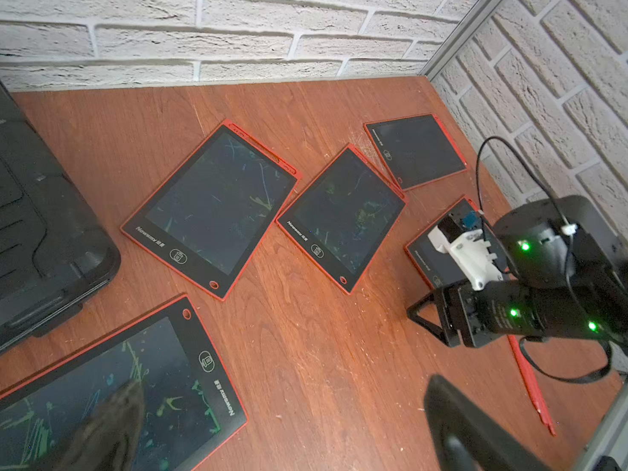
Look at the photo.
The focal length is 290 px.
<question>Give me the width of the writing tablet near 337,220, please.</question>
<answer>Around 142 mm across.</answer>
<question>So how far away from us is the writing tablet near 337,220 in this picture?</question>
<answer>440 mm or so.</answer>
